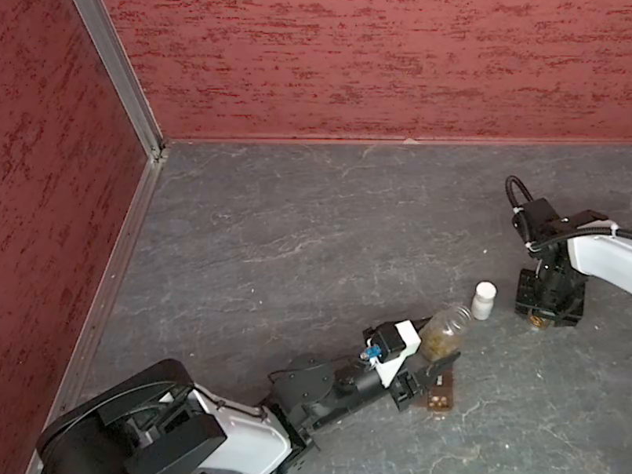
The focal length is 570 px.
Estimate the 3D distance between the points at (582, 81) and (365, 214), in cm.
51.1
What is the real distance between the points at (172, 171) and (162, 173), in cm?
3.2
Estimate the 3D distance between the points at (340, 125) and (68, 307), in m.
0.621
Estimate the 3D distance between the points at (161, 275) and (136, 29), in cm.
46.0
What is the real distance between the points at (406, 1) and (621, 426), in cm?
77.8
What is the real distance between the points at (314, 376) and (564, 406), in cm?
45.0
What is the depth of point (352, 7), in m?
1.006
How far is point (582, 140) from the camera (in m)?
1.276
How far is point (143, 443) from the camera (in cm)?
52.7
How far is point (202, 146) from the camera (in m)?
1.241
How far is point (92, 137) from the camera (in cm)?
104.8
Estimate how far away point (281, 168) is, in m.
1.200
